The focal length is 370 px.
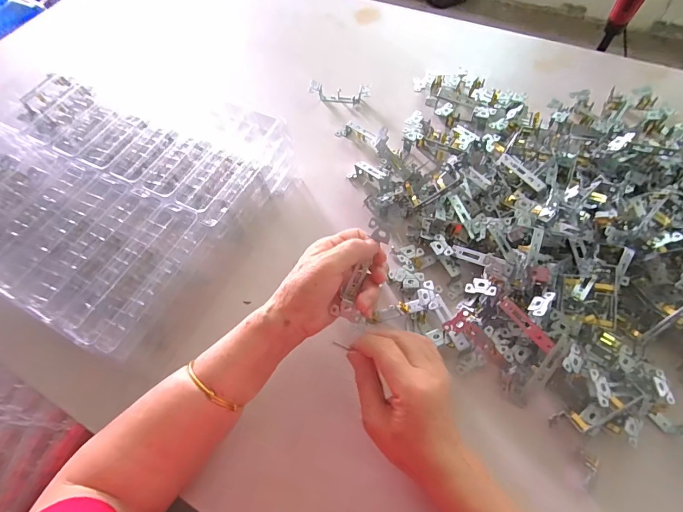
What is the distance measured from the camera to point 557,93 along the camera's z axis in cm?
61.1

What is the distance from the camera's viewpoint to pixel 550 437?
37.8 cm

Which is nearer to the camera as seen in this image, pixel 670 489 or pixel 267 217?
pixel 670 489

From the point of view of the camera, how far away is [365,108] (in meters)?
0.64

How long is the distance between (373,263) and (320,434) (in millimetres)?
217

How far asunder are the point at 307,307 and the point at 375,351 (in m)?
0.07

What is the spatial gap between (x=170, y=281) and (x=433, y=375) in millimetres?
297

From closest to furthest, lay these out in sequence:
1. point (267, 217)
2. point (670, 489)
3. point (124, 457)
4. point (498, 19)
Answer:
point (124, 457), point (670, 489), point (267, 217), point (498, 19)

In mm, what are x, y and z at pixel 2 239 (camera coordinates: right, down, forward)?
(-403, -19, 438)

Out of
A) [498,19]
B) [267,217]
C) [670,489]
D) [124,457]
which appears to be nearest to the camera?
[124,457]

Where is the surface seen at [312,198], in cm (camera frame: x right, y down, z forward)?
(-4.3, -8.6, 54.9)

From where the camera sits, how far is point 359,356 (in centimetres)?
34.1

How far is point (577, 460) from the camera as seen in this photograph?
0.36 meters

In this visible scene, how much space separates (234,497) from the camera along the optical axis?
38.4 centimetres

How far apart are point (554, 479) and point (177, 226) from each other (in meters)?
0.48

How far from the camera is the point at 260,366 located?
0.35 metres

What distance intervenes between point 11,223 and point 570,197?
689mm

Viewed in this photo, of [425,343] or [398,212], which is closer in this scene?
[425,343]

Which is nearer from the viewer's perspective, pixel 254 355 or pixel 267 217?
pixel 254 355

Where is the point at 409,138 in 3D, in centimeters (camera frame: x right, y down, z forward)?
(10.5, -18.0, 56.4)

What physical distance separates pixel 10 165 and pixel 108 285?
0.26 meters

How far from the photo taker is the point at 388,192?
19.26 inches

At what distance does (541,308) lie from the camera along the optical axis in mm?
363
